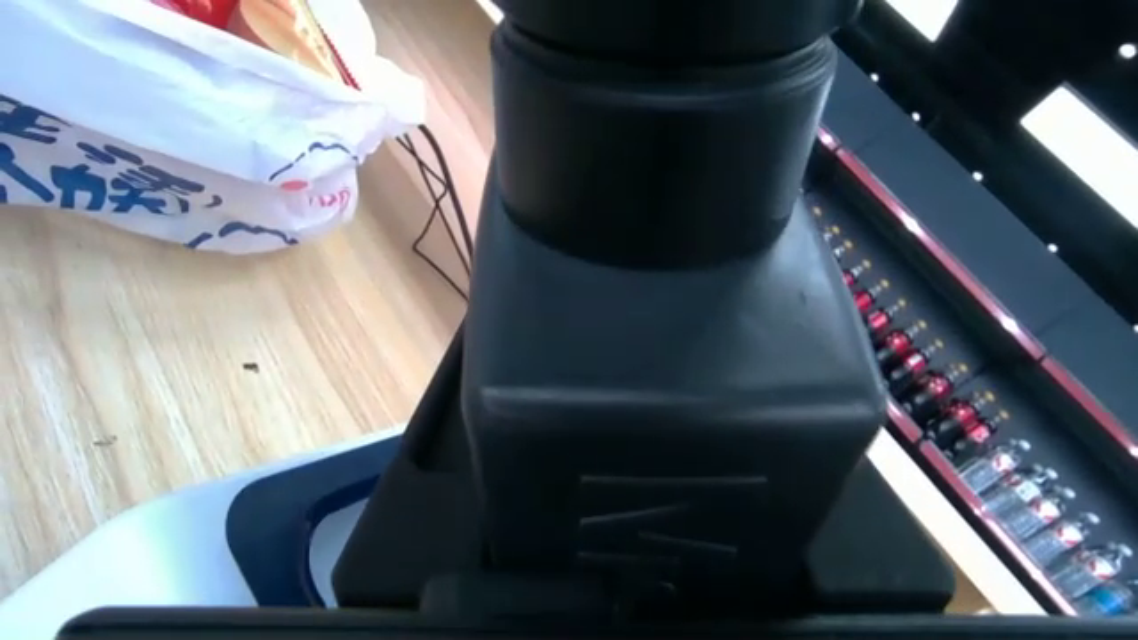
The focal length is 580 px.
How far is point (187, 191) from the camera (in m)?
0.19
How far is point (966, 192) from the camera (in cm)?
167.0
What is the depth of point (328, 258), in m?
0.33
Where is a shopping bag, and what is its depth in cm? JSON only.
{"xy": [180, 136], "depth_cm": 17.1}
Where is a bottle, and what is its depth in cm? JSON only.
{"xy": [1060, 539], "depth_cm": 141.7}
